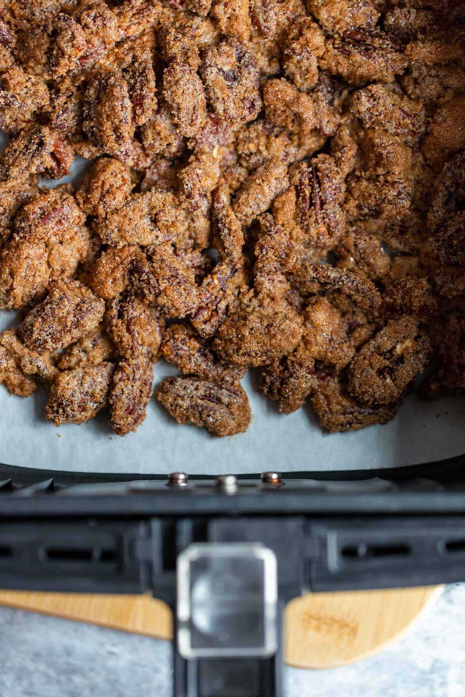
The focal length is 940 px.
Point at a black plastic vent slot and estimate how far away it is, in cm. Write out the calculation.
Pixel: (81, 555)
Opposite edges: (45, 554), (117, 556)
Size in pixels = √((117 − 45)² + (556 − 554)²) = 72 px
Physical size ≈ 2.6 cm
Distance = focal length × physical size ÷ size in pixels = 940 × 2.6 ÷ 72 = 33.9 cm
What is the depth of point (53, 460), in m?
0.453
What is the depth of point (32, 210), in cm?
43.0
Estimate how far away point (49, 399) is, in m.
0.441
